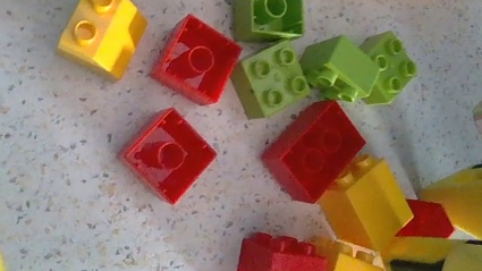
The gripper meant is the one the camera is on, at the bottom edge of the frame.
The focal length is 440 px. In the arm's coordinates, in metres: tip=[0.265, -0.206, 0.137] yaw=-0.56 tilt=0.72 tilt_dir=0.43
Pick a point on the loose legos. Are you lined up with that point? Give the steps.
Loose legos: pixel (195, 57)
Where the gripper would land, going straight down: (105, 203)
Error right in the image ≈ 0.036 m
Error up in the image ≈ 0.070 m
Image right, in the arm's axes = (cos(yaw), sin(yaw)) = (cos(-0.56), sin(-0.56)) = (0.847, -0.531)
Image up, in the arm's axes = (-sin(yaw), cos(yaw)) = (0.531, 0.847)
Move = error right · image right + error up · image up = 0.036 · (0.847, -0.531) + 0.070 · (0.531, 0.847) = (0.068, 0.040) m
Goal = tip + move = (0.265, -0.206) + (0.068, 0.040) = (0.333, -0.166) m
Distance to move = √(0.068² + 0.040²) = 0.079 m
Lined up (within 0.02 m)? 0.079 ≥ 0.02, so no
